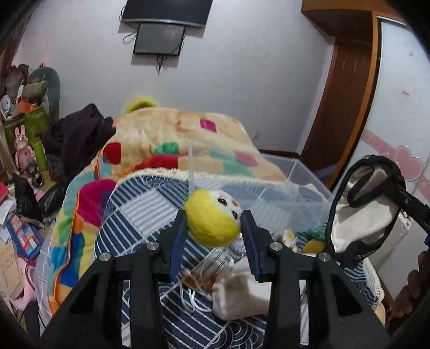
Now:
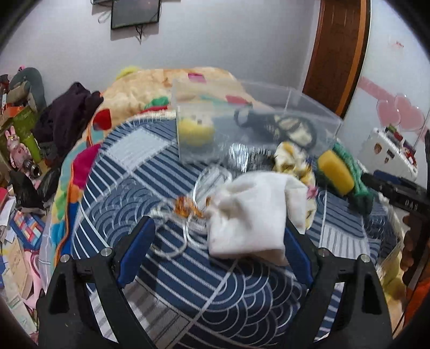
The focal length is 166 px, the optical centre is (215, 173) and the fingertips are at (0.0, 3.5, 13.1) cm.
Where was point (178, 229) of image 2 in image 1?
[186, 296]
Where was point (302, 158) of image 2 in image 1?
[294, 242]
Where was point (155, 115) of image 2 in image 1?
[167, 172]
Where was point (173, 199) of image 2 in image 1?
[182, 270]
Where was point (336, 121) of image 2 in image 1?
[323, 203]
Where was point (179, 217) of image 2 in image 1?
[187, 286]
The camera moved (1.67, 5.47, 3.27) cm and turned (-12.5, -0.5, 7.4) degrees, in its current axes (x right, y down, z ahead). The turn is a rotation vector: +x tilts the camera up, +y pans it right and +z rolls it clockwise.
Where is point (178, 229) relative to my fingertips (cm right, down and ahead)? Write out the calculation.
Same point in image 1: (186, 296)
Lens distortion: too large to triangulate
Depth by eye ≈ 13.8 cm
Right of the camera ≈ -3.2 cm
Down from the camera ≈ 4.9 cm
From the fingertips = (right, down, depth) - fingertips = (-3.2, 4.9, 13.8) - (0.0, 3.5, 13.1) = (-3.2, 1.4, 0.7) cm
Between the fingers? maybe
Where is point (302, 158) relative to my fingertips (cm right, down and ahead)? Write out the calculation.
Same point in image 1: (294, 242)
Lens distortion: too large to triangulate
Depth by eye ≈ 15.7 cm
Right of the camera ≈ 9.2 cm
Down from the camera ≈ -1.6 cm
From the fingertips = (right, down, depth) - fingertips = (9.2, -1.6, 15.7) - (0.0, 3.5, 13.1) = (9.2, -5.1, 2.6) cm
Between the fingers? no
